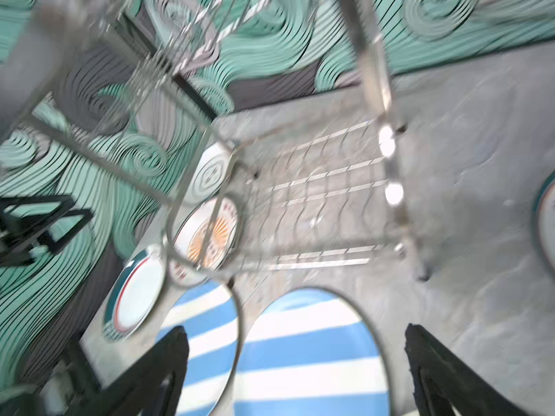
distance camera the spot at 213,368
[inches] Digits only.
14.6
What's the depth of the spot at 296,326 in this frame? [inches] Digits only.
12.8
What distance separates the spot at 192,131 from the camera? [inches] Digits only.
33.7
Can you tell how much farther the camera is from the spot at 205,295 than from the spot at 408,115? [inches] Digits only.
3.0
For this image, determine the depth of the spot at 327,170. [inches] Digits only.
16.8
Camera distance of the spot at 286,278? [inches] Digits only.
14.6
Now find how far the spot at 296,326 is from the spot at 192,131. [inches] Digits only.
29.3
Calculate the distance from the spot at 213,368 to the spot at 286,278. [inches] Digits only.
6.7
